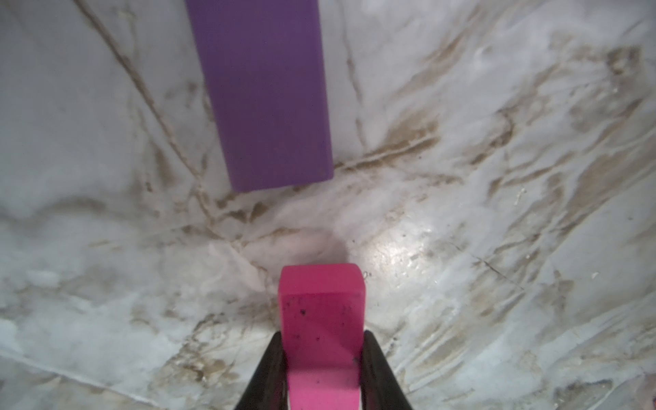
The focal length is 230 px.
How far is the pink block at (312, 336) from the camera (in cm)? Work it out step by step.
True span ≈ 2.8 cm
Endpoints: (282, 336), (363, 336)
Span in the image = 363 − 282 = 81 px
Depth = focal length × true span ÷ span in the image = 230 × 2.8 ÷ 81 = 8.0 cm
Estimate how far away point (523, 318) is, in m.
0.109
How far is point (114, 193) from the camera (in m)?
0.078
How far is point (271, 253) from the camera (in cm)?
8.9
